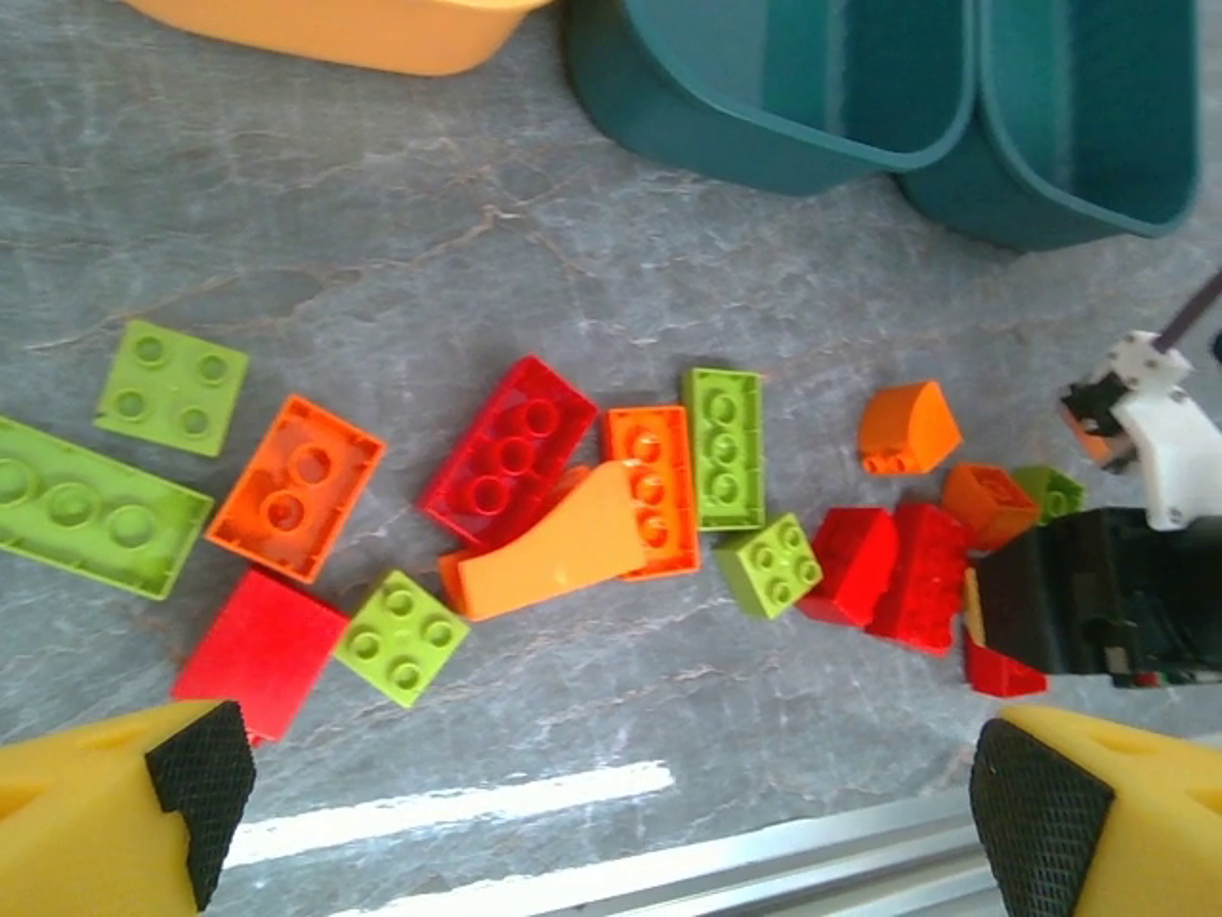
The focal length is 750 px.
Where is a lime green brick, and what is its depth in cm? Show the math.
Location: (401, 639)
Edges: (369, 680), (433, 596)
Size in the image = √((433 − 369)² + (680 − 596)²) = 106 px
Physical size ≈ 3.1 cm
Distance = focal length × physical size / size in the image = 750 × 3.1 / 106 = 21.9 cm
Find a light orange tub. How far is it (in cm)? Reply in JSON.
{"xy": [405, 37], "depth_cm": 22.9}
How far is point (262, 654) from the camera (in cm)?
20.5
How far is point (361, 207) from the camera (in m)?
0.256
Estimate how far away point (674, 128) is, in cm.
26.9
